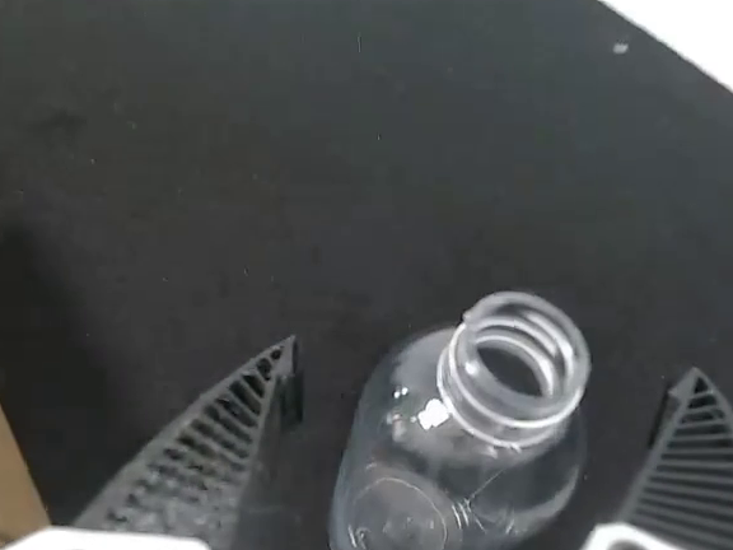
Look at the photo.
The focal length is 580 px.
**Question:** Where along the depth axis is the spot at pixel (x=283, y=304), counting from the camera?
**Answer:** 21cm

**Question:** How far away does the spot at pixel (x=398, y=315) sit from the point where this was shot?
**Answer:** 21cm

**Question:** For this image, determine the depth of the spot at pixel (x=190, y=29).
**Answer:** 29cm

